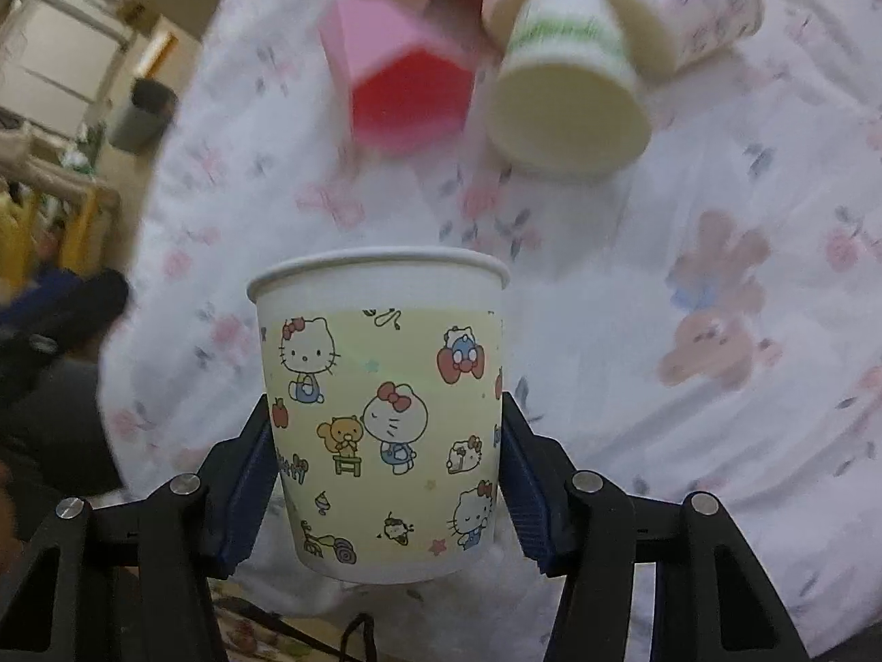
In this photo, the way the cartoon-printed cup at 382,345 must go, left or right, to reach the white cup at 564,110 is right.
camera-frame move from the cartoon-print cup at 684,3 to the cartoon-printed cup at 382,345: 0.13 meters to the left, 0.14 meters down and 0.03 meters back
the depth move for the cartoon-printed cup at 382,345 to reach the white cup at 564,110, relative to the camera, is farther
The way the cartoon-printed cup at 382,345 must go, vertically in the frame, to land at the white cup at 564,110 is up.
